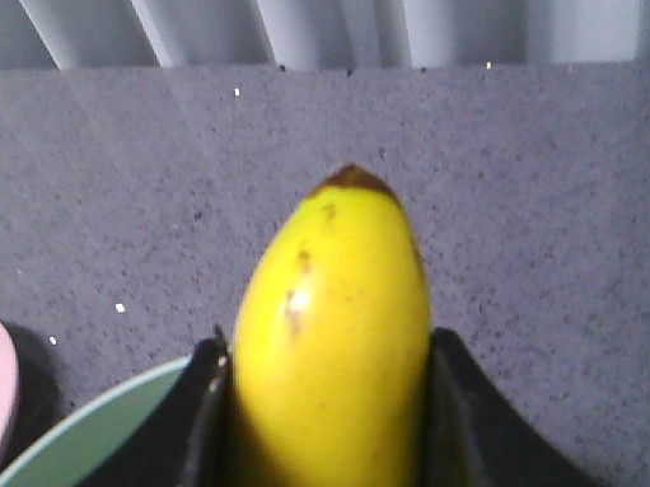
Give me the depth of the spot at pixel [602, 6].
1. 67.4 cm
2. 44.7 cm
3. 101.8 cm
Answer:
2
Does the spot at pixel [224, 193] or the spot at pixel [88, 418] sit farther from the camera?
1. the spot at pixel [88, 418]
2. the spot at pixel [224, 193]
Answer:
2
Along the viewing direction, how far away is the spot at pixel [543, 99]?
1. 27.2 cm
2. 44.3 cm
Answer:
2
